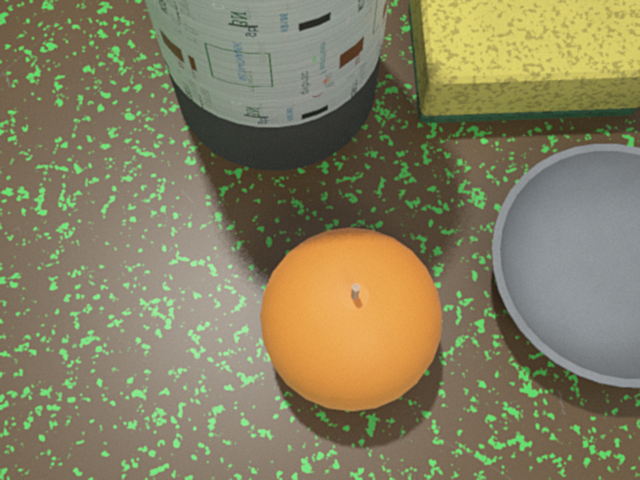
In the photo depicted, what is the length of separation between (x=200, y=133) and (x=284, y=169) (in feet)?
0.12

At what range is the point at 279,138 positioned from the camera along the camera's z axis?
1.046 feet

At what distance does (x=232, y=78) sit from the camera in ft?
0.92

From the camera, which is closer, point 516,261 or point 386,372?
point 386,372

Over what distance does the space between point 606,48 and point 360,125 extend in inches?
4.04

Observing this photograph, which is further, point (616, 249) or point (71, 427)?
point (616, 249)

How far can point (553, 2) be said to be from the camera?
0.33m

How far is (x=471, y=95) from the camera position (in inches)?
13.10

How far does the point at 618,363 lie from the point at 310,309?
12.5 cm

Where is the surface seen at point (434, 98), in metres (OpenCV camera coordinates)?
(0.046, -0.057, 0.334)

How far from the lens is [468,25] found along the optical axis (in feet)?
1.08

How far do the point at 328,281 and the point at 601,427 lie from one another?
126 mm

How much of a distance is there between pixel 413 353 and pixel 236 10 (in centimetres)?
12.2

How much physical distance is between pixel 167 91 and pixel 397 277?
0.15 meters

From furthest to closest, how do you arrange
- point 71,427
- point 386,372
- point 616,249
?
point 616,249 → point 71,427 → point 386,372

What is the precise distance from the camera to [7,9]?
0.37 metres

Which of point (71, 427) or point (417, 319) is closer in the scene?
point (417, 319)

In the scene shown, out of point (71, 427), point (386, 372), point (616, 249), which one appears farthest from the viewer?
point (616, 249)

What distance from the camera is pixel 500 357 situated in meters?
0.32

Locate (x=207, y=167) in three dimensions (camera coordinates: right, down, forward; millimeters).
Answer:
(-47, -31, 348)

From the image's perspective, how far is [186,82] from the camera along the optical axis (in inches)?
11.88

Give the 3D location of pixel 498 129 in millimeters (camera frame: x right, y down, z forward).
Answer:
(77, -47, 354)

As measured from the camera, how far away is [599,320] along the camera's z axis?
1.058ft
